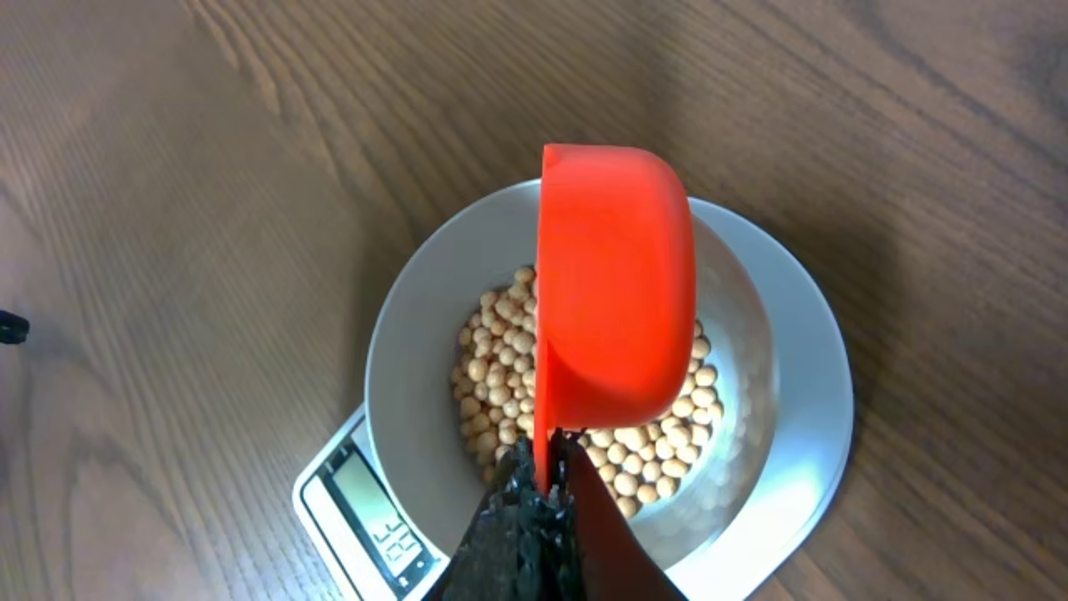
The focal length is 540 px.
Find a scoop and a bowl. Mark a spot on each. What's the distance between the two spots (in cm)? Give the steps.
Scoop: at (618, 289), depth ≈ 9.2 cm
Bowl: at (464, 261), depth ≈ 18.7 cm
Difference across the image ≈ 3.9 cm
Depth difference = 18.7 − 9.2 = 9.5 cm
Straight-line distance = √(difference across the image² + depth difference²) = √(3.9² + 9.5²) = 10.3 cm
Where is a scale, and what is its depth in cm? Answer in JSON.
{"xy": [387, 566], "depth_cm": 22.0}
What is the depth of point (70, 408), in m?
0.32
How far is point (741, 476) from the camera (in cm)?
13.8
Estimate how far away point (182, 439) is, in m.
0.29
